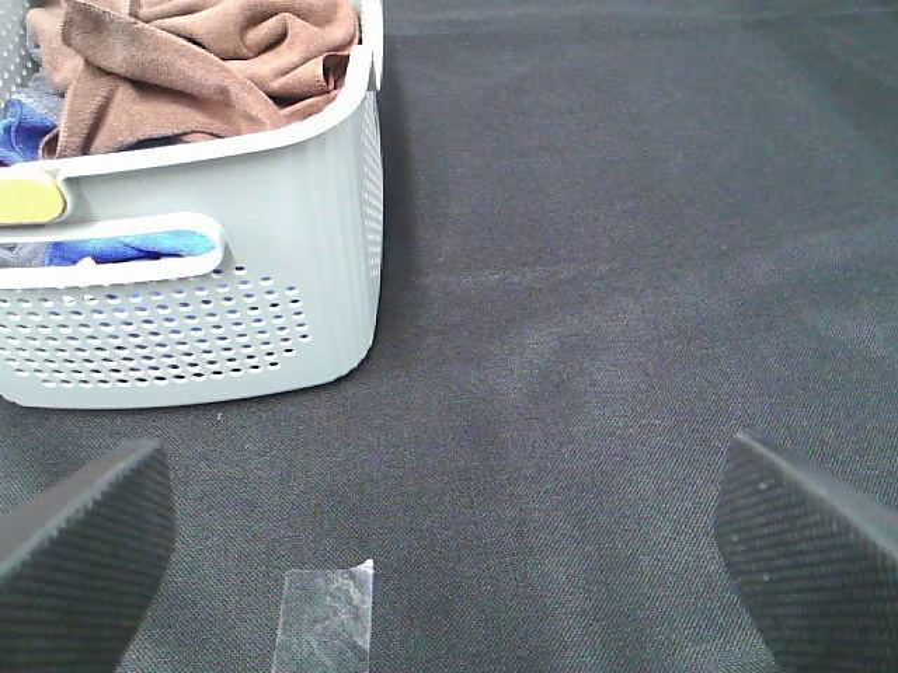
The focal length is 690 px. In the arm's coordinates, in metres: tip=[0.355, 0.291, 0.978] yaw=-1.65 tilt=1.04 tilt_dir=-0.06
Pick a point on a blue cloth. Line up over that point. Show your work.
Blue cloth: at (173, 244)
Spot straight below the gripper: below the picture
Offset right in the picture ≈ -0.124 m
Offset up in the picture ≈ 0.169 m
Picture right, in the arm's axes = (cos(yaw), sin(yaw)) = (cos(-1.65), sin(-1.65)) = (-0.079, -0.997)
Picture up, in the arm's axes = (-sin(yaw), cos(yaw)) = (0.997, -0.079)
Move = offset right * picture right + offset up * picture up = -0.124 * (-0.079, -0.997) + 0.169 * (0.997, -0.079) = (0.178, 0.110) m
New position = tip + move = (0.355, 0.291) + (0.178, 0.110) = (0.533, 0.401) m
Distance to move = sqrt(0.178^2 + 0.110^2) = 0.209 m
Already lined up (within 0.02 m)? 0.209 >= 0.02, so no
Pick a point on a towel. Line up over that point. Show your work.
Towel: at (185, 70)
Spot straight below the gripper: below the picture
Offset right in the picture ≈ -0.166 m
Offset up in the picture ≈ 0.344 m
Picture right, in the arm's axes = (cos(yaw), sin(yaw)) = (cos(-1.65), sin(-1.65)) = (-0.079, -0.997)
Picture up, in the arm's axes = (-sin(yaw), cos(yaw)) = (0.997, -0.079)
Move = offset right * picture right + offset up * picture up = -0.166 * (-0.079, -0.997) + 0.344 * (0.997, -0.079) = (0.356, 0.138) m
New position = tip + move = (0.355, 0.291) + (0.356, 0.138) = (0.711, 0.429) m
Distance to move = sqrt(0.356^2 + 0.138^2) = 0.382 m
Already lined up (within 0.02 m)? 0.382 >= 0.02, so no
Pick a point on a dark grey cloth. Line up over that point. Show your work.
Dark grey cloth: at (640, 269)
Spot straight below the gripper: below the picture
Offset right in the picture ≈ 0.134 m
Offset up in the picture ≈ 0.274 m
Picture right, in the arm's axes = (cos(yaw), sin(yaw)) = (cos(-1.65), sin(-1.65)) = (-0.079, -0.997)
Picture up, in the arm's axes = (-sin(yaw), cos(yaw)) = (0.997, -0.079)
Move = offset right * picture right + offset up * picture up = 0.134 * (-0.079, -0.997) + 0.274 * (0.997, -0.079) = (0.263, -0.155) m
New position = tip + move = (0.355, 0.291) + (0.263, -0.155) = (0.618, 0.136) m
Distance to move = sqrt(0.263^2 + (-0.155)^2) = 0.305 m
Already lined up (within 0.02 m)? 0.305 >= 0.02, so no
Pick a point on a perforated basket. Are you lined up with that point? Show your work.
Perforated basket: at (267, 314)
Spot straight below the gripper: below the picture
Offset right in the picture ≈ -0.094 m
Offset up in the picture ≈ 0.170 m
Picture right, in the arm's axes = (cos(yaw), sin(yaw)) = (cos(-1.65), sin(-1.65)) = (-0.079, -0.997)
Picture up, in the arm's axes = (-sin(yaw), cos(yaw)) = (0.997, -0.079)
Move = offset right * picture right + offset up * picture up = -0.094 * (-0.079, -0.997) + 0.170 * (0.997, -0.079) = (0.177, 0.080) m
New position = tip + move = (0.355, 0.291) + (0.177, 0.080) = (0.532, 0.371) m
Distance to move = sqrt(0.177^2 + 0.080^2) = 0.194 m
Lined up (within 0.02 m)? 0.194 >= 0.02, so no
